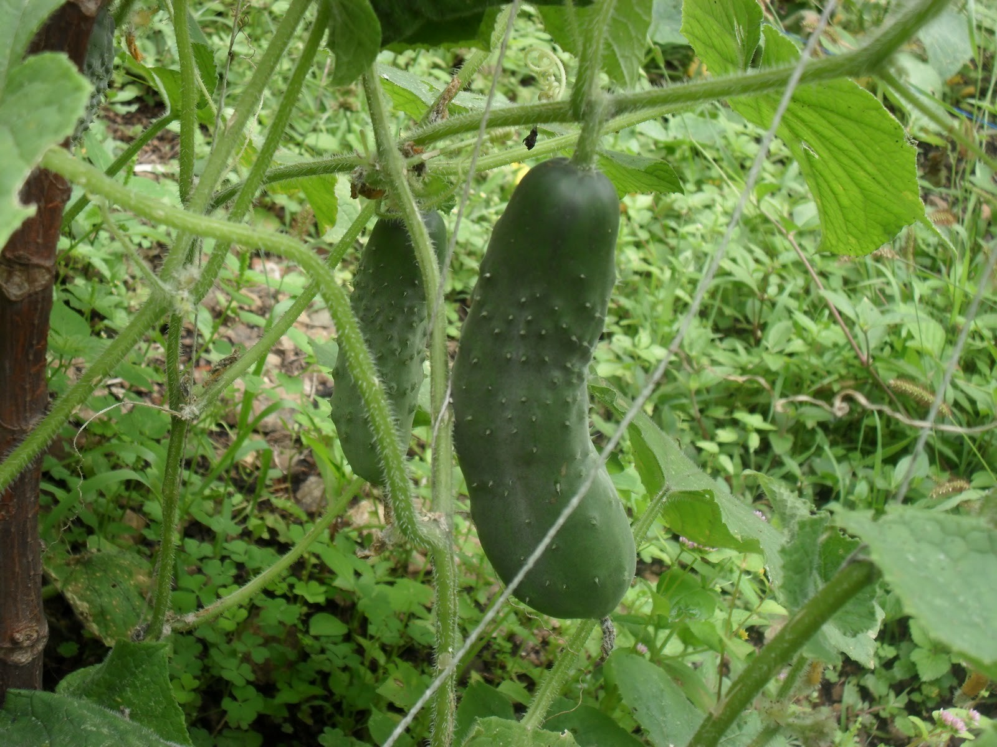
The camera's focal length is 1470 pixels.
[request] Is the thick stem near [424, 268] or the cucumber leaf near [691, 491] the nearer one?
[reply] thick stem
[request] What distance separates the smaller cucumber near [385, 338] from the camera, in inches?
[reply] 23.2
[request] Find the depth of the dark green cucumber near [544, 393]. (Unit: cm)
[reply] 51.5
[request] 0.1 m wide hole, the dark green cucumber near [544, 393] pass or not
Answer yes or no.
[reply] Yes
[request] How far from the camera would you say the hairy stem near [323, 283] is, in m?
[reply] 0.470
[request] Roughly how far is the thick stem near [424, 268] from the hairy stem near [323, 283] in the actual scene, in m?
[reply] 0.069
